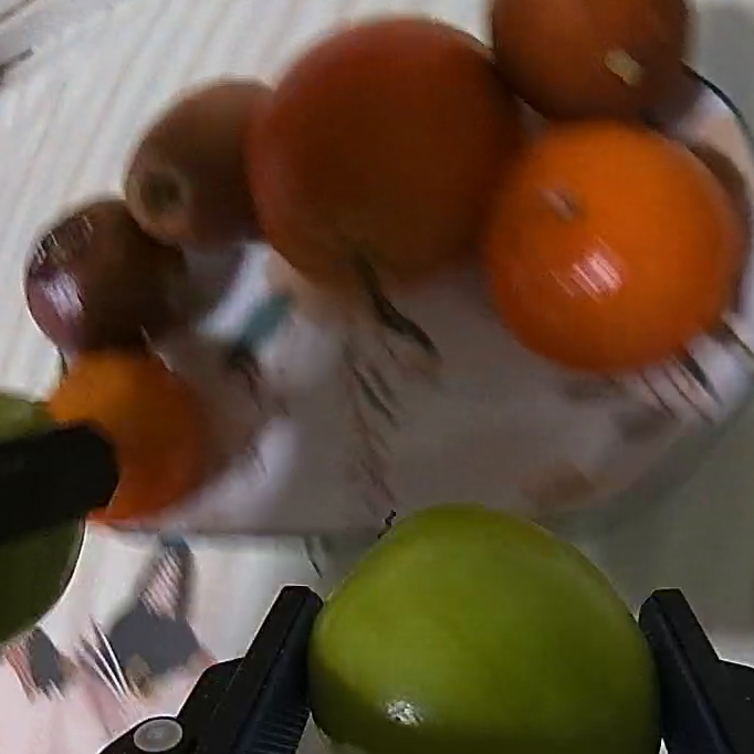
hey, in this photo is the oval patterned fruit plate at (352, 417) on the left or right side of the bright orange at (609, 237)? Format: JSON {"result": "left"}
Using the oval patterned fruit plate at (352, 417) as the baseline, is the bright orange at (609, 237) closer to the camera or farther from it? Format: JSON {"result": "closer"}
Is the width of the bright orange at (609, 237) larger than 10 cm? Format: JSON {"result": false}
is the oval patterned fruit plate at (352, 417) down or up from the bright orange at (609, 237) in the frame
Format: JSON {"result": "down"}
